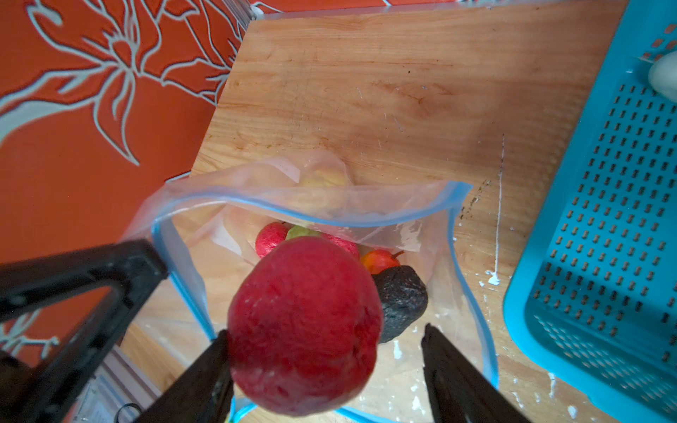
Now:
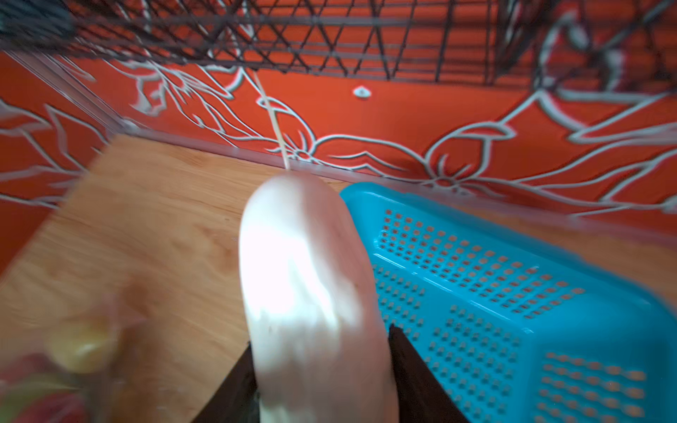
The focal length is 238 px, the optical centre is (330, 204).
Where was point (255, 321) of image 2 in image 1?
moved
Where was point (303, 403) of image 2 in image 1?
moved
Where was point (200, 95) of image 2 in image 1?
out of view
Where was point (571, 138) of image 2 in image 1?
out of view
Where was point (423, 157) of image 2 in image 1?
out of view
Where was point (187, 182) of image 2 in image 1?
[348, 48]
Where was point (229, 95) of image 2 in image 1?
out of view
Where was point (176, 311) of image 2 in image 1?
[379, 157]
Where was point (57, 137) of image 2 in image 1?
[207, 26]
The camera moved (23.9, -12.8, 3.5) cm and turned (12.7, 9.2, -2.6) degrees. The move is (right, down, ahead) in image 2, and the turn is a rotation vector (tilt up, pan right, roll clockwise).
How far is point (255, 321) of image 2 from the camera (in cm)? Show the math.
Match in image 1: it moved, so can't triangulate
Estimated depth ≈ 6.5 cm
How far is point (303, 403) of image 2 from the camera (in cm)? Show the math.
Match in image 1: it moved, so can't triangulate
Estimated depth ≈ 5.9 cm
